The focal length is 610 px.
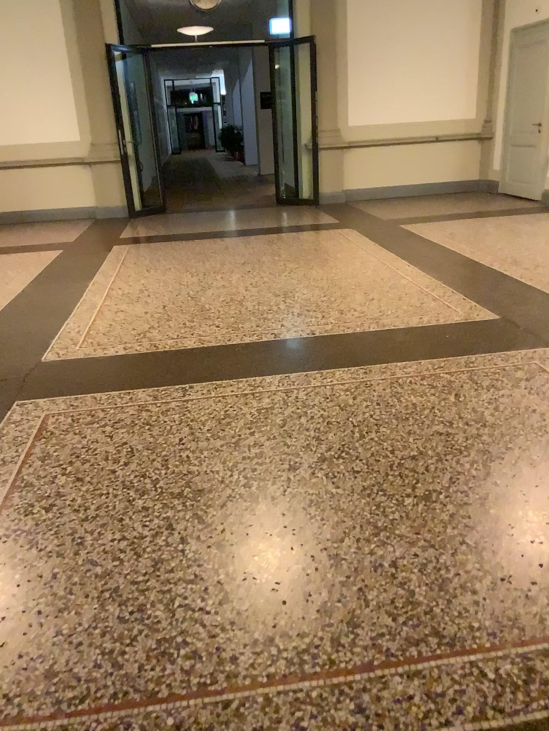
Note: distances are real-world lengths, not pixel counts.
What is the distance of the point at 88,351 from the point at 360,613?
247 centimetres

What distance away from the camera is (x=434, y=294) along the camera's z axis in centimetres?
425

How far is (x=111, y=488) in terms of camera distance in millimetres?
2164

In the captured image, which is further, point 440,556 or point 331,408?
point 331,408

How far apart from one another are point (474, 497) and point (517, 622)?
0.54 meters

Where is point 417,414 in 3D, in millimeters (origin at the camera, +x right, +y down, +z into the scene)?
(611, 240, 2574)

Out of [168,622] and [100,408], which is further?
[100,408]

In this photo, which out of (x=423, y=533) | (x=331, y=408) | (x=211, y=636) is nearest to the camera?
(x=211, y=636)

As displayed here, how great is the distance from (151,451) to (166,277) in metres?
2.71

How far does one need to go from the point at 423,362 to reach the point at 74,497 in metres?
1.81

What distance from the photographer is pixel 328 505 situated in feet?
6.56

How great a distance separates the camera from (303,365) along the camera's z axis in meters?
3.14

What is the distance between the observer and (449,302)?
4047 millimetres

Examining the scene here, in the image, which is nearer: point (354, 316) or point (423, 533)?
point (423, 533)

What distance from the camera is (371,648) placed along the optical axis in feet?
4.77

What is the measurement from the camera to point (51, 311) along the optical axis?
4305mm

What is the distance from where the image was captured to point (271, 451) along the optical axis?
235 cm

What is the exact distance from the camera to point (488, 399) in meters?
2.64

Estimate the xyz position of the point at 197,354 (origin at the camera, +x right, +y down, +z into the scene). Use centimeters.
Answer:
(-42, -2, 336)

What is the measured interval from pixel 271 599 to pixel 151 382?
164 centimetres

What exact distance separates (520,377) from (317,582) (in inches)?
64.9

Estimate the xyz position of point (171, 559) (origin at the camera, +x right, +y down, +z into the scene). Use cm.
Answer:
(-30, 60, 179)

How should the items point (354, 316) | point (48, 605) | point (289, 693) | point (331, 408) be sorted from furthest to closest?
point (354, 316) → point (331, 408) → point (48, 605) → point (289, 693)
